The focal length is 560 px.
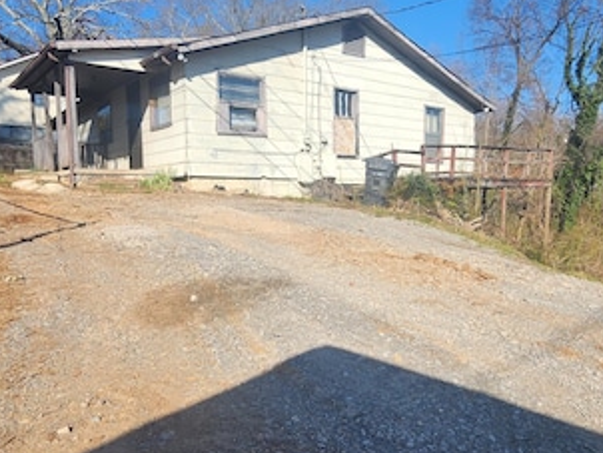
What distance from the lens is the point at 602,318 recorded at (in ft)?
18.5

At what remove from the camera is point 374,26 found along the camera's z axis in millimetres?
15955

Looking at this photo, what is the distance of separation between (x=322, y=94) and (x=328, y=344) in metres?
11.9

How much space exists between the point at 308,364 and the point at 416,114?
14212mm

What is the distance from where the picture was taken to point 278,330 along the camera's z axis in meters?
4.36

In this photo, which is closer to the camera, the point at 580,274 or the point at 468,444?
the point at 468,444

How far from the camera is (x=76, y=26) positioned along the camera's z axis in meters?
26.6

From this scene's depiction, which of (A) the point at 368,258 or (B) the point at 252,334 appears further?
(A) the point at 368,258

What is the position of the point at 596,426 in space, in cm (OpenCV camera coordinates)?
(173, 117, 316)

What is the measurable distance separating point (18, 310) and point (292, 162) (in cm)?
1060

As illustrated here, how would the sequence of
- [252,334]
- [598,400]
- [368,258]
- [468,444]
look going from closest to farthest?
[468,444] → [598,400] → [252,334] → [368,258]

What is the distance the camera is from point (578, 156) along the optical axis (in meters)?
15.1

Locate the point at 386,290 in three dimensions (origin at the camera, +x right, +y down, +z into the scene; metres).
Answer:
(0.91, 0.69, 5.86)

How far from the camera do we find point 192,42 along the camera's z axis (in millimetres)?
12888

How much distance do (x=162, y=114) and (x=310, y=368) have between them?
11735mm

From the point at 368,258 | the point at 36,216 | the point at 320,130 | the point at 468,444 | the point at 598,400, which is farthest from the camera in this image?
the point at 320,130

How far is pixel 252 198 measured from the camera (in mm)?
12819

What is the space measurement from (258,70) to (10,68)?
532 inches

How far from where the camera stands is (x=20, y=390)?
3.19 m

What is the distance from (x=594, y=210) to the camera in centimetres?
1381

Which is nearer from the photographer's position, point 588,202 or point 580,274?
point 580,274

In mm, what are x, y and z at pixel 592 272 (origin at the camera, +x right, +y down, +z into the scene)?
(5557, 897, 10476)

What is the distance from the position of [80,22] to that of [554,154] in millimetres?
22099
